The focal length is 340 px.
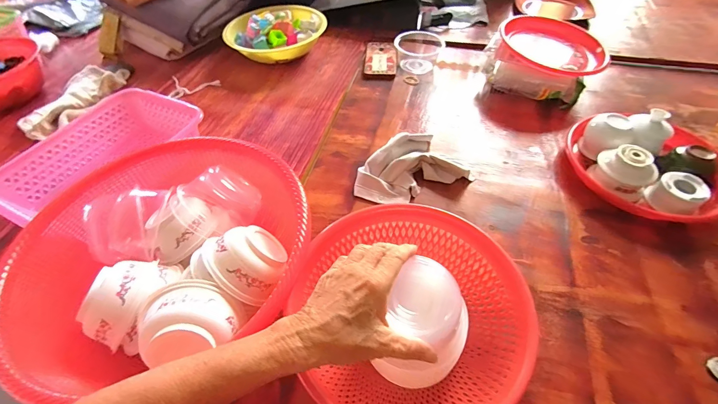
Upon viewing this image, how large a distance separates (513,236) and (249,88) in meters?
0.653

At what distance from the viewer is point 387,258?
314 mm

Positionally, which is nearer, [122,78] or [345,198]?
[345,198]

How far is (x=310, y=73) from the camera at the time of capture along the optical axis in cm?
83.0

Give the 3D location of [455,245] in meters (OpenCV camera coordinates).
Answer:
(0.126, 0.057, 0.449)

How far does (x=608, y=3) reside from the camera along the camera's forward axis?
1.020 meters

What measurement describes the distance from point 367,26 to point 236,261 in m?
0.843

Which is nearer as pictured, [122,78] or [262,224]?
[262,224]

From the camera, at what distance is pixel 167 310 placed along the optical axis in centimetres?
34.7

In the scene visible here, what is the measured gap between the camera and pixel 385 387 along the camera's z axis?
393 mm

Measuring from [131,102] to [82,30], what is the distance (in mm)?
625

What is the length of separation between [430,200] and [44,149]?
2.193ft

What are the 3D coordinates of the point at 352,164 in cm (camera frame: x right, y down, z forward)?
(-1.2, -6.9, 63.3)

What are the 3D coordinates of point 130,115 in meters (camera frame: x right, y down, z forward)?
(-0.466, -0.176, 0.695)

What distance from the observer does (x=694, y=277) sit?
1.551 ft

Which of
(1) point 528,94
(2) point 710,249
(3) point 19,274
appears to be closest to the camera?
(3) point 19,274

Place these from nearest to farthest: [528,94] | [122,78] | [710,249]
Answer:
1. [710,249]
2. [528,94]
3. [122,78]

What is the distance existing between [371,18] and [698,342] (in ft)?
3.183

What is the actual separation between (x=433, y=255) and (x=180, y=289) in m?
0.312

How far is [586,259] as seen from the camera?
1.629 ft

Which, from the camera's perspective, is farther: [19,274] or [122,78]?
[122,78]

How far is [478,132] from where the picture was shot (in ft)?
2.222

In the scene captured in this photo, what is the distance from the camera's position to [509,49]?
736 millimetres
